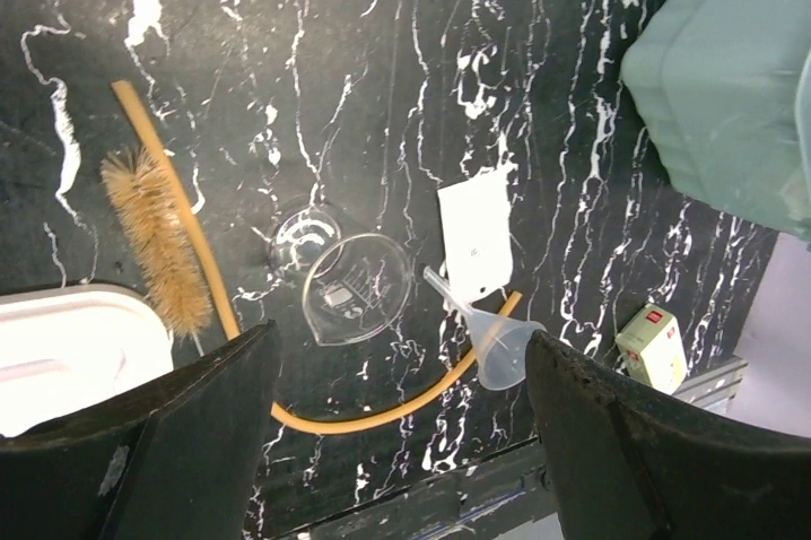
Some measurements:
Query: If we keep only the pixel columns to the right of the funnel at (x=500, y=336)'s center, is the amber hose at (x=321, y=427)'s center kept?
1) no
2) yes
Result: 1
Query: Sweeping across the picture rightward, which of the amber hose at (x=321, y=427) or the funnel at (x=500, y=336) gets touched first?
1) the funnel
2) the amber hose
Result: 2
